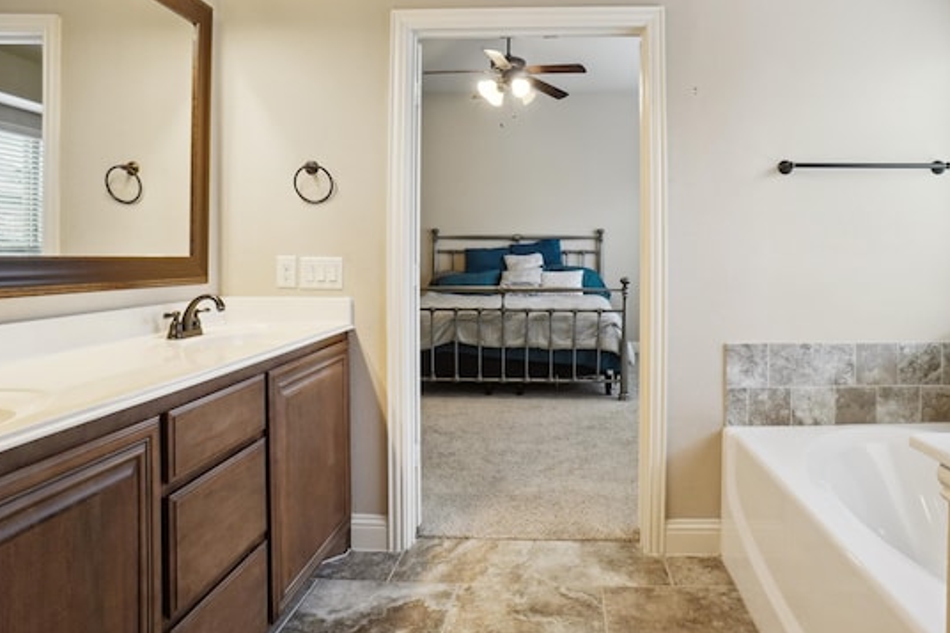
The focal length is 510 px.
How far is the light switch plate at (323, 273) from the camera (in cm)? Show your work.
Opposite edges: (298, 273), (343, 273)
True size ≈ 17.6 cm
Size in the image = 343 - 298 = 45 px
Distance from the camera = focal length · true size / size in the image = 510 · 17.6 / 45 = 199.5 cm
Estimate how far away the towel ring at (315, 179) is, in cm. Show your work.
Opposite edges: (314, 160), (314, 205)
True size ≈ 17.6 cm
Size in the image = 205 - 160 = 45 px
Distance from the camera = focal length · true size / size in the image = 510 · 17.6 / 45 = 199.5 cm
